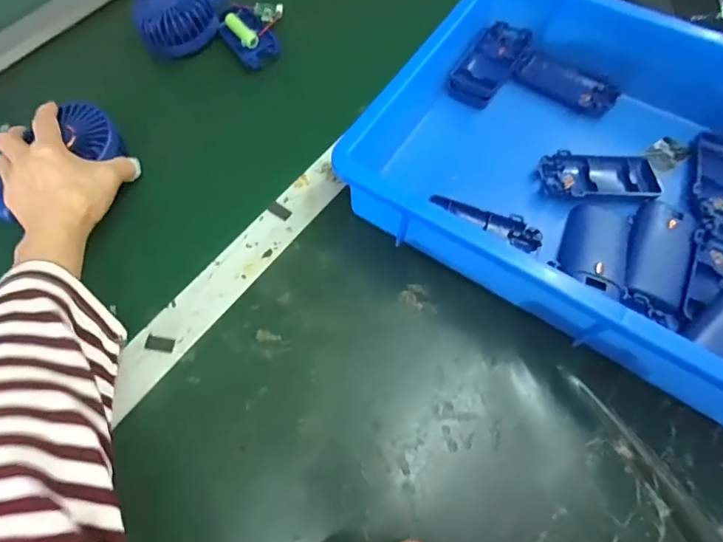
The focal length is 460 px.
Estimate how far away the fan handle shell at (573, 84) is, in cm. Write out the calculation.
Endpoints: (521, 65), (612, 106)
Real size ≈ 10.0 cm
Size in the image = √((612 − 521)² + (106 − 65)²) = 100 px
Depth = focal length × real size / size in the image = 460 × 10.0 / 100 = 46.0 cm
